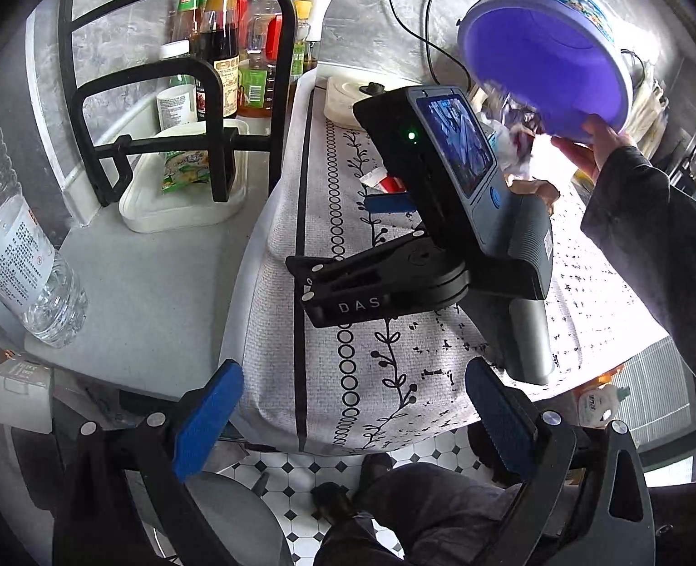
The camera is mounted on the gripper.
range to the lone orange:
No lone orange visible.
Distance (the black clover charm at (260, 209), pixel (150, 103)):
Black clover charm not visible.
